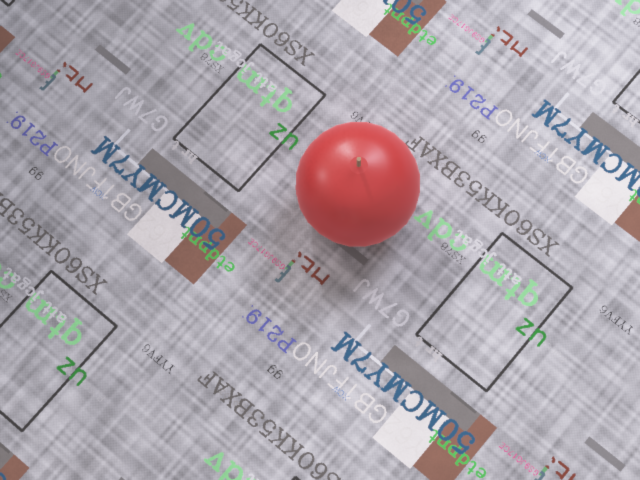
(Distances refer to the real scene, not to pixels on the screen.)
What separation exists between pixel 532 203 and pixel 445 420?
0.464ft

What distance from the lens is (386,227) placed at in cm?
91.7

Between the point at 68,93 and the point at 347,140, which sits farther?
the point at 68,93

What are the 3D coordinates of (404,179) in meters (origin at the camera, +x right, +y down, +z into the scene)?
(0.047, -0.034, 0.913)

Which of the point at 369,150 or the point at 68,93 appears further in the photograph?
the point at 68,93

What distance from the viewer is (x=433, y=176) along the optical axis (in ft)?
3.194

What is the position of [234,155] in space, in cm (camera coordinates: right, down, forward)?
(-5.1, -5.1, 97.9)

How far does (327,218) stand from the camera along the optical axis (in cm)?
91.4

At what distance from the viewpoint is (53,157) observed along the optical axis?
979 millimetres

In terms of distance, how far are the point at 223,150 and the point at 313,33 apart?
0.094 metres

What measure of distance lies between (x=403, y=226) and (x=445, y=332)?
0.221 feet

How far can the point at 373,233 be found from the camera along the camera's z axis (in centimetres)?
91.7

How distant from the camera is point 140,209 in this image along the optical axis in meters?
0.969

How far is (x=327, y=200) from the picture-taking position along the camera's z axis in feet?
2.981

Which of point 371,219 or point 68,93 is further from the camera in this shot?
point 68,93

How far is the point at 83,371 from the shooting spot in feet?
3.086

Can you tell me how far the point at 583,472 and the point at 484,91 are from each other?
0.779ft

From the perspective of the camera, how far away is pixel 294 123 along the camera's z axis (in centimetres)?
98.4

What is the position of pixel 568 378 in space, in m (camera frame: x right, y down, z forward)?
(0.143, 0.080, 0.937)

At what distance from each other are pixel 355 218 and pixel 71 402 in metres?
0.196

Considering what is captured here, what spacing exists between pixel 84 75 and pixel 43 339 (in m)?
0.167
